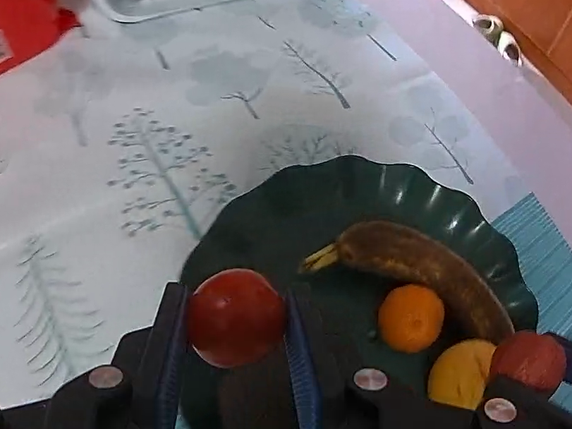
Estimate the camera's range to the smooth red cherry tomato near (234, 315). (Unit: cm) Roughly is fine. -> About 11 cm.
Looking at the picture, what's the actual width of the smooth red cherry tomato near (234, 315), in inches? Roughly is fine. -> Something like 1 in.
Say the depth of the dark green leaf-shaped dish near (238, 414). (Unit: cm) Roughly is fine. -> I'd estimate 19 cm.
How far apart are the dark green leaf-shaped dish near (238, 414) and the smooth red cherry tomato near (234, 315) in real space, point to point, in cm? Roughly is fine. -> The distance is about 11 cm.
